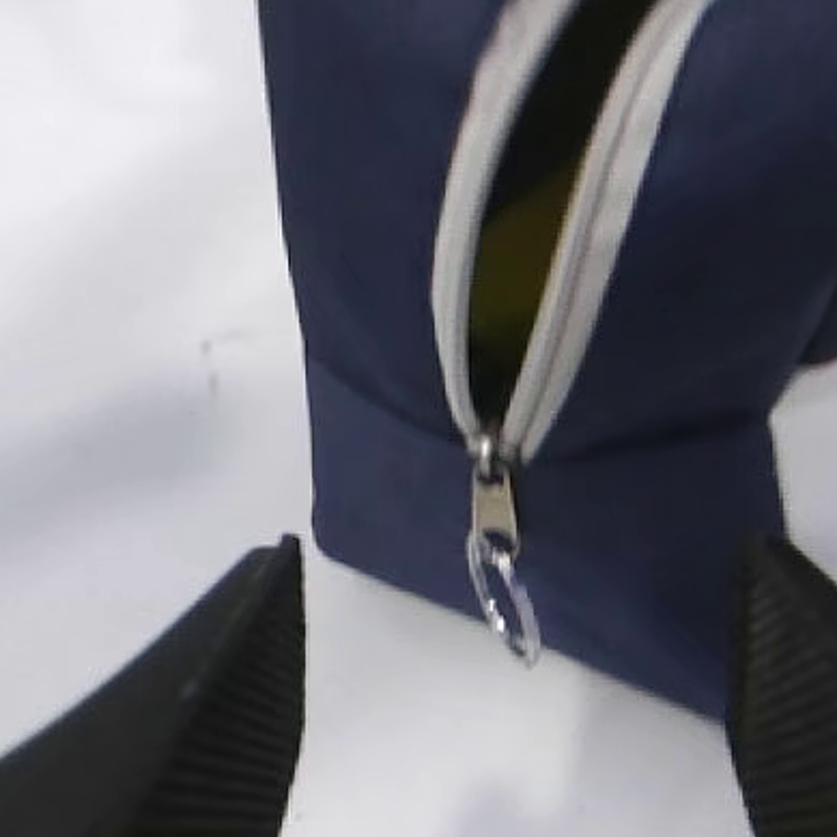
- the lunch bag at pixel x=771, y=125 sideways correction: 4 cm to the right
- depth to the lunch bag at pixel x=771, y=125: 15 cm
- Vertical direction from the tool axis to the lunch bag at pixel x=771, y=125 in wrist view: up
